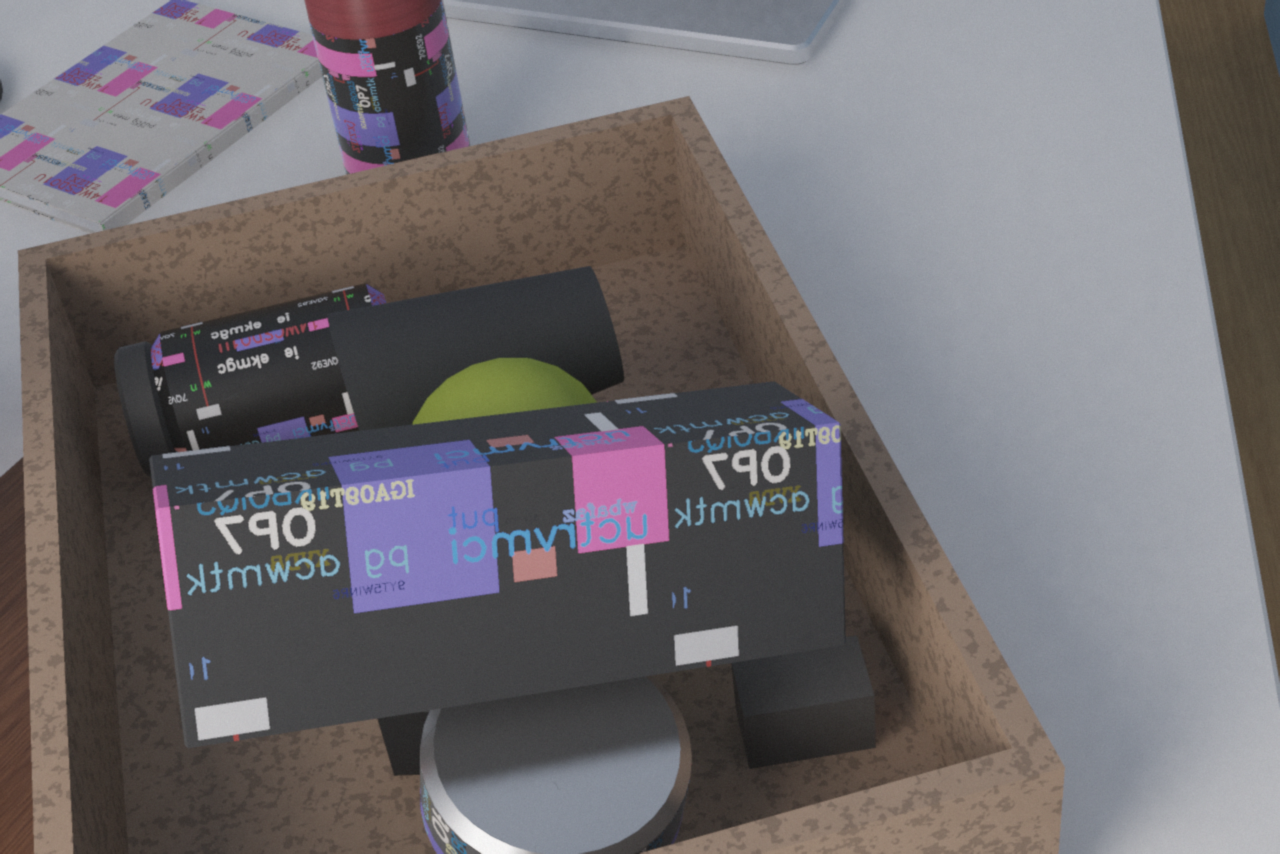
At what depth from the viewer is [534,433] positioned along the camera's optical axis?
59.1cm

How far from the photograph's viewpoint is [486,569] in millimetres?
566

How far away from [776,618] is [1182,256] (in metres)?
0.356

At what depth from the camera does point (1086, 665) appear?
2.249ft

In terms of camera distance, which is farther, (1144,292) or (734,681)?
(1144,292)

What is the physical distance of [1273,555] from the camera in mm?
1534

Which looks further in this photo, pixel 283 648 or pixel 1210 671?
pixel 1210 671

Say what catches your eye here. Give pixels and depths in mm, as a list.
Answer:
- can [557, 772]: 589 mm
- book [147, 113]: 1020 mm

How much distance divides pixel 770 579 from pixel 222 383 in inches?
11.03

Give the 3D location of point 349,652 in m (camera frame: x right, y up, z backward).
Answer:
(-0.085, -0.066, -0.560)

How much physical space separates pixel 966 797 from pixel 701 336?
0.328m

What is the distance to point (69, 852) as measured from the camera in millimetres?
574

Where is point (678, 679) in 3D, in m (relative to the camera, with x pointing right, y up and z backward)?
(0.014, -0.092, -0.696)

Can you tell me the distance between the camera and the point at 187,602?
1.783ft

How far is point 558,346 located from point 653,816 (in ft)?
0.660

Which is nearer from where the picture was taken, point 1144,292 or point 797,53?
point 1144,292

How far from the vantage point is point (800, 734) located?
0.653m

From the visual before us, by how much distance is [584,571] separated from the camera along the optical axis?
0.574 m
